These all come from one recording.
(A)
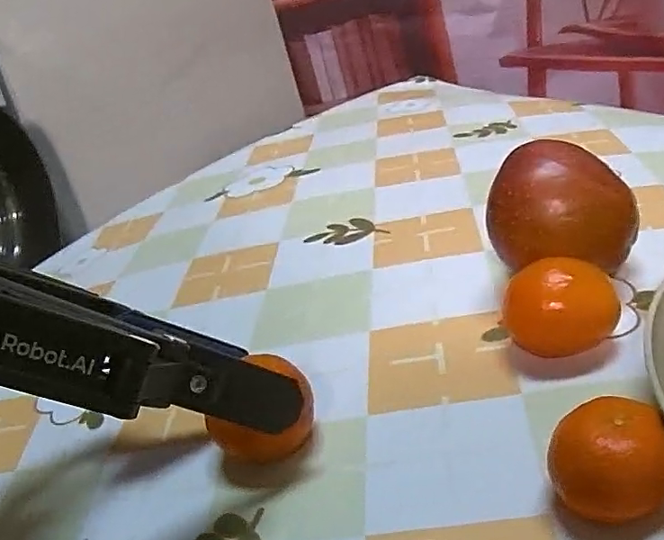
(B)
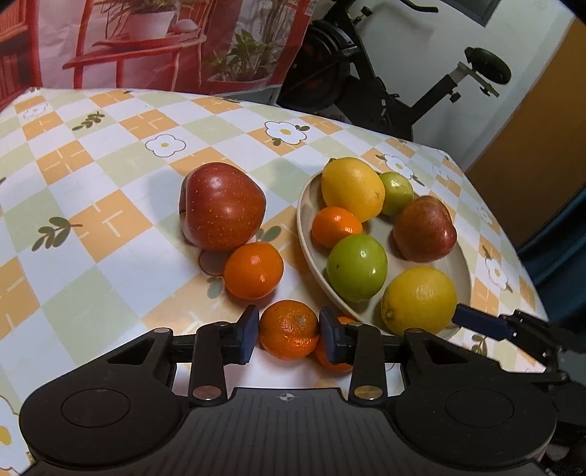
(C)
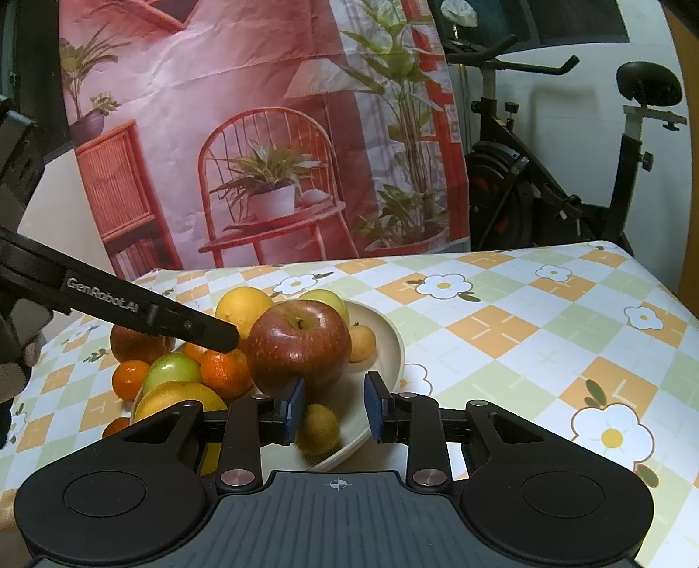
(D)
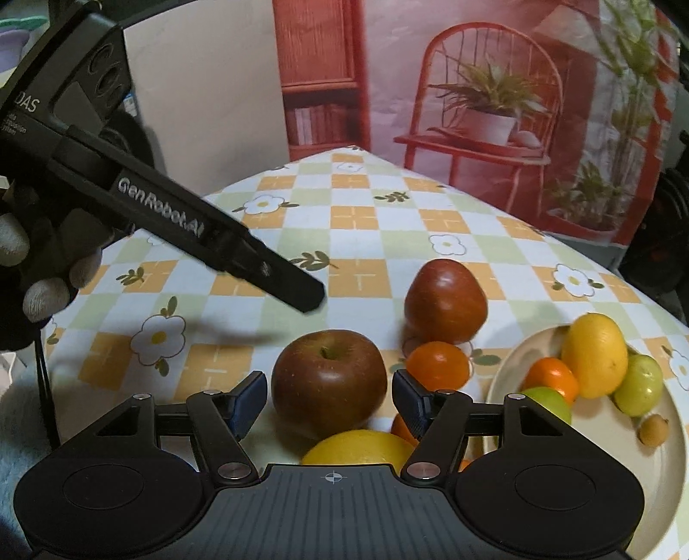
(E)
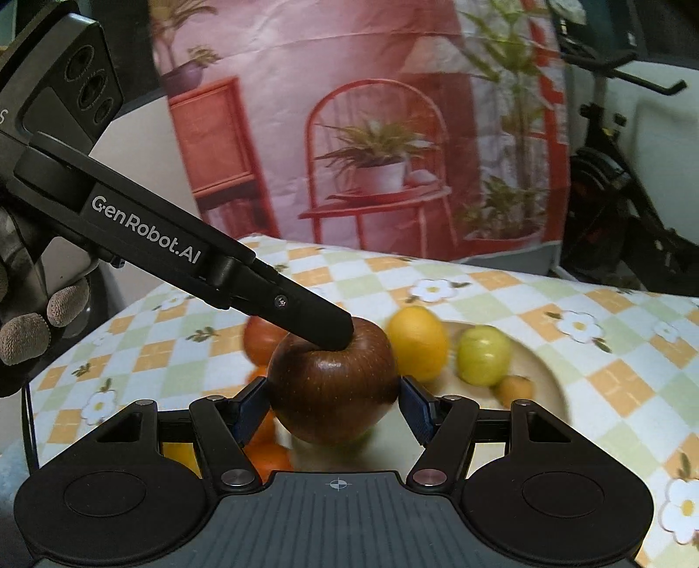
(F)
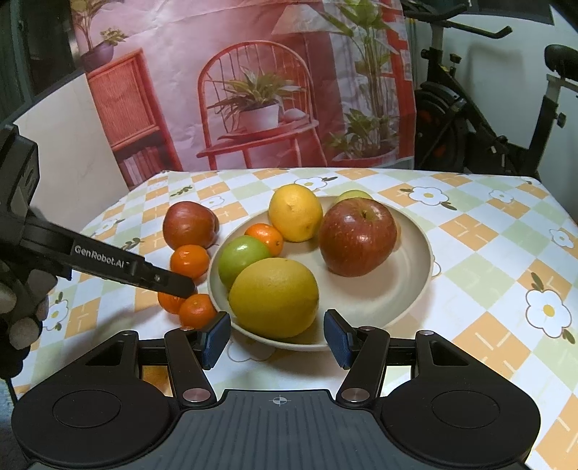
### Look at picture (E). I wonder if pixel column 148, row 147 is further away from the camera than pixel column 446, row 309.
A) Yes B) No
A

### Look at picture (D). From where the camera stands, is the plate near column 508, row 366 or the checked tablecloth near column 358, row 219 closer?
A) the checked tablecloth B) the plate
B

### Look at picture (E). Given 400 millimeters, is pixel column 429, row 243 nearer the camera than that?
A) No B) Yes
A

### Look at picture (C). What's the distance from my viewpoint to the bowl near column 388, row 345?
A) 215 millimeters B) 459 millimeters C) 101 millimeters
A

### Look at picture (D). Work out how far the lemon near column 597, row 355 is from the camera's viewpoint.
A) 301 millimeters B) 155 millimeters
B

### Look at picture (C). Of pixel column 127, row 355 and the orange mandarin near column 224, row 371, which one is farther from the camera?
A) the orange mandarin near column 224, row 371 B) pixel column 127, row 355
B

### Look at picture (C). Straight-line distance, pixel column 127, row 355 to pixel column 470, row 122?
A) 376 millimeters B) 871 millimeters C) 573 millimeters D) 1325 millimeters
D

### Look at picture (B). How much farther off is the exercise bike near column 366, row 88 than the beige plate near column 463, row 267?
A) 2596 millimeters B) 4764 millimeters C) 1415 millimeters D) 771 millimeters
D

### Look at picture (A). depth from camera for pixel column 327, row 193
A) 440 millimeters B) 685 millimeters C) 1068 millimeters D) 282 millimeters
A

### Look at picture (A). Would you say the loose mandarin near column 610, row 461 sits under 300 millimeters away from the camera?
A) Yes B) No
A

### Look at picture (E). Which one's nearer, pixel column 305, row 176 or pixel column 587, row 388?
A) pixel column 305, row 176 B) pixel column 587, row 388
B

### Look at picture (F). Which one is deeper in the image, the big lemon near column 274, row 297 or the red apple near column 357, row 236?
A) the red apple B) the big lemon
A

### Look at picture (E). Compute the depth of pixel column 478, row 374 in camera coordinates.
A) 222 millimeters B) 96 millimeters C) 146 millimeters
A

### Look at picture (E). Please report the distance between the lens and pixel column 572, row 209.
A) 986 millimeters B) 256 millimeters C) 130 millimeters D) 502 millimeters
A

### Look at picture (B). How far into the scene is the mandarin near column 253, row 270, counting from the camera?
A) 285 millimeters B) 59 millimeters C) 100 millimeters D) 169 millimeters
D

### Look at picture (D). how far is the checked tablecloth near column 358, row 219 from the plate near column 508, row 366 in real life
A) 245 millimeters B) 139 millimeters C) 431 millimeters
A

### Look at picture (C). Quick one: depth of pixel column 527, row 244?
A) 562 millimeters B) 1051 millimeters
B

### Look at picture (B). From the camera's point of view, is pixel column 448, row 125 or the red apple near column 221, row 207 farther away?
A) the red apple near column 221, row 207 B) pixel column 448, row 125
B

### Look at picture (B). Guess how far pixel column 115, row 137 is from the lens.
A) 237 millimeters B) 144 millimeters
A

